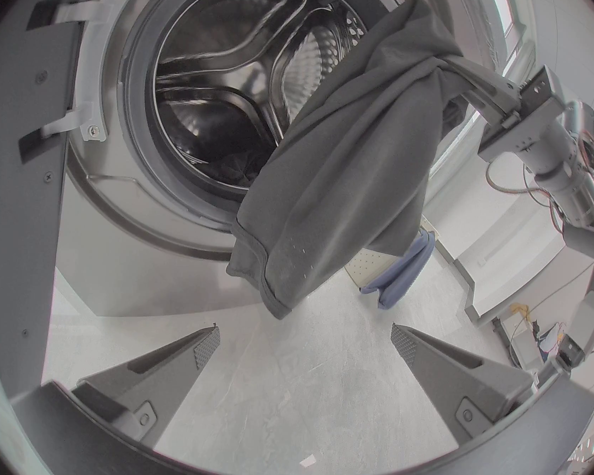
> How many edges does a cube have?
A cube has 12 edges.
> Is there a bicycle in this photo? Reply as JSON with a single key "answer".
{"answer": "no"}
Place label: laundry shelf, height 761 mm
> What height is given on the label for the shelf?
761 mm
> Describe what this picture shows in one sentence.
A robot gripper holds a dark grey piece of fabric in front of an open front-loading washing machine, with another gripper's two jaws in the foreground.
> Is the spot at (273,368) more than 10 in from where the picture was taken?
yes
> Depth reading at the drum near (224,85) in inches?
about 11.7 in
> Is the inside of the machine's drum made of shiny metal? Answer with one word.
Yes
